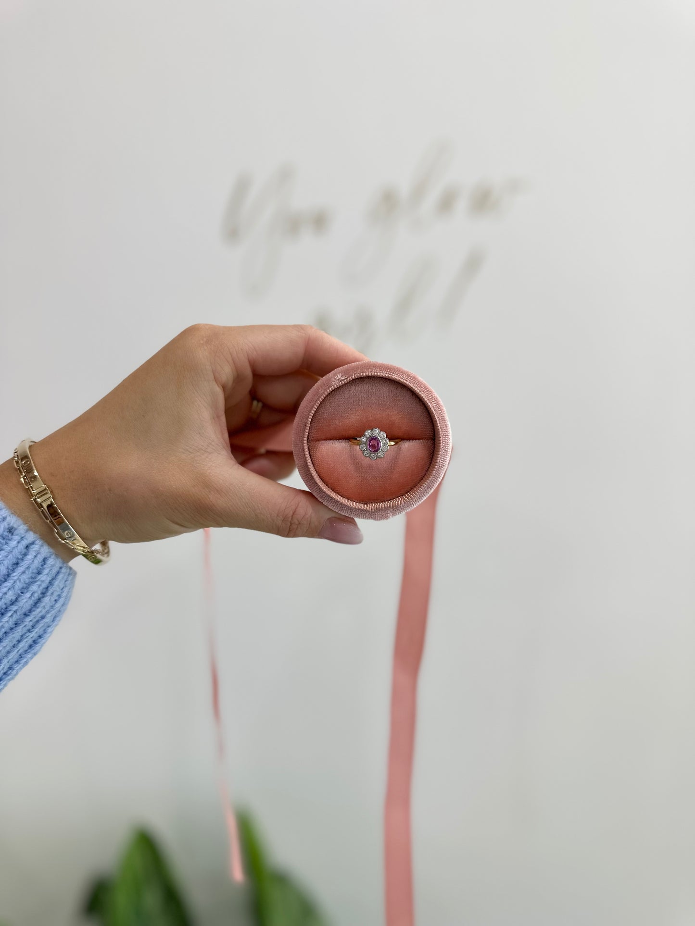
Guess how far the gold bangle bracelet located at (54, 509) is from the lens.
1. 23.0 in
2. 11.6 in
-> 2. 11.6 in
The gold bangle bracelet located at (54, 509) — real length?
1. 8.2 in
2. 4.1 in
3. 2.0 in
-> 3. 2.0 in
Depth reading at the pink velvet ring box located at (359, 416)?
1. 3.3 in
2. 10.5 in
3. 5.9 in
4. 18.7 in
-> 2. 10.5 in
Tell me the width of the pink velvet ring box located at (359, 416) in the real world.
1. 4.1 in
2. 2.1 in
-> 2. 2.1 in
